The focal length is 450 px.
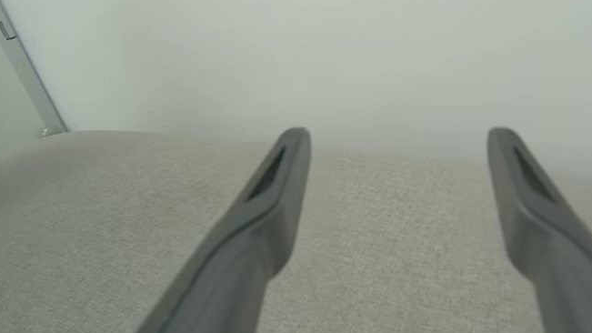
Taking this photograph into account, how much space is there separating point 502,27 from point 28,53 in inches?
36.49

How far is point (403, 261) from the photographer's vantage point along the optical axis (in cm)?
30.5

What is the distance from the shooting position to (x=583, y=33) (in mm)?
414

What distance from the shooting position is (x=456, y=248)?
0.302 meters

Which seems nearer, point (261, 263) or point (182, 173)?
point (261, 263)

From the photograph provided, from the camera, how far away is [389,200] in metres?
0.371

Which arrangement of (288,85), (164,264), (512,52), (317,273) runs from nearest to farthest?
1. (317,273)
2. (164,264)
3. (512,52)
4. (288,85)

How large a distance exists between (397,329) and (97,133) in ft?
1.808

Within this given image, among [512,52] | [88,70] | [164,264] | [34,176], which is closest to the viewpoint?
[164,264]

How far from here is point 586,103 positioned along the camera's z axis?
0.452 metres

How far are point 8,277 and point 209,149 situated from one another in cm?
21.8

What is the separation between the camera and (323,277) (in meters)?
0.311

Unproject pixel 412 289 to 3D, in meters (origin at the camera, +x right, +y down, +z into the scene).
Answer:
(0.074, 0.079, 0.283)

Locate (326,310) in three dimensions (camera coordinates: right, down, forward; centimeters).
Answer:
(2.0, 8.9, 28.8)

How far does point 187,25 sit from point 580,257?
717mm

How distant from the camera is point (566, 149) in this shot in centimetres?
49.3

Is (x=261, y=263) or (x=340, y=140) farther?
(x=340, y=140)

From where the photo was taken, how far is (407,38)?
526 mm

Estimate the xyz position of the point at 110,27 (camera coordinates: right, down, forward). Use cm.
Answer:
(-31.2, -23.9, 80.8)

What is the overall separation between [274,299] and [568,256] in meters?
0.256

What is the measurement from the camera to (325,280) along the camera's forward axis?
0.309 metres

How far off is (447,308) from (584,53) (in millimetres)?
346

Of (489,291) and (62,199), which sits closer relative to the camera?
(489,291)
